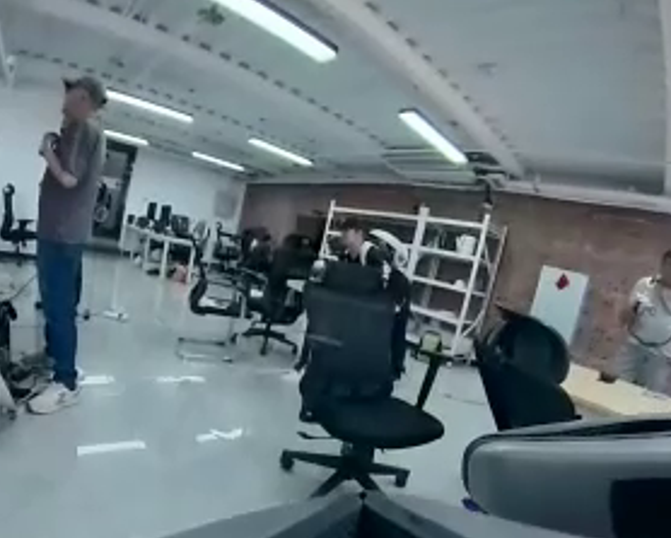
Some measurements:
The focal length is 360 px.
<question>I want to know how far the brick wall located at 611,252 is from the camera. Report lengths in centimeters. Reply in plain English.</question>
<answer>Looking through the camera, the brick wall located at 611,252 is about 327.6 centimeters away.</answer>
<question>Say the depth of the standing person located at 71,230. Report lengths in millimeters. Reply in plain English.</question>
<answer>The standing person located at 71,230 is at a depth of 1510 millimeters.</answer>
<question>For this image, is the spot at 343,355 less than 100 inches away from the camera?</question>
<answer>Yes</answer>
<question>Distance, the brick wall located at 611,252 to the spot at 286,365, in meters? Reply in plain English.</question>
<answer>In the real scene, the brick wall located at 611,252 and the spot at 286,365 are separated by 3.435 meters, point to point.</answer>
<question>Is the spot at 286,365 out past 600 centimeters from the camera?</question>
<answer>No</answer>
